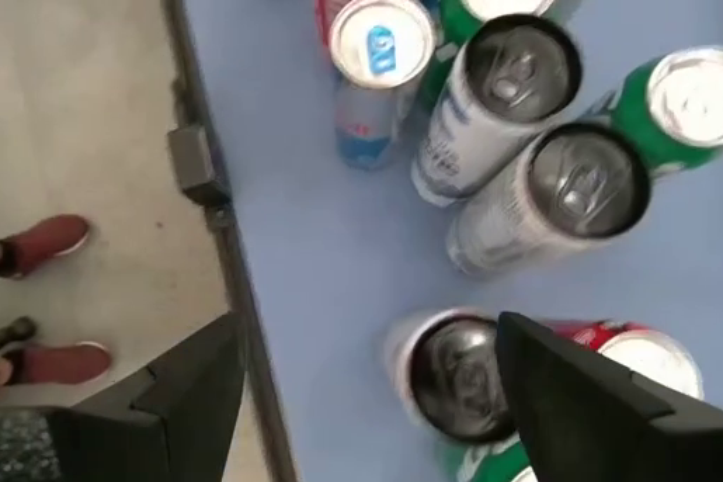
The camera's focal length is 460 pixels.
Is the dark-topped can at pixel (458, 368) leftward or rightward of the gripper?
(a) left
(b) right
b
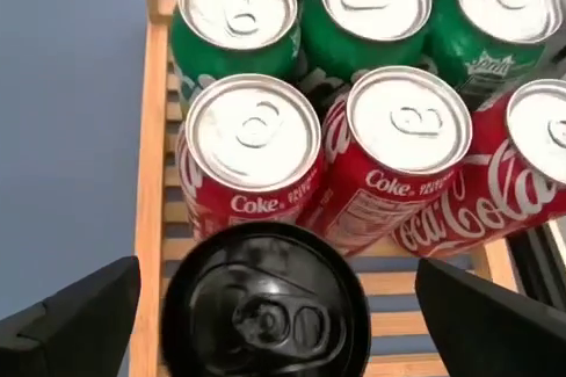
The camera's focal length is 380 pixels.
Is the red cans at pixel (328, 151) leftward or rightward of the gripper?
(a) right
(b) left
a
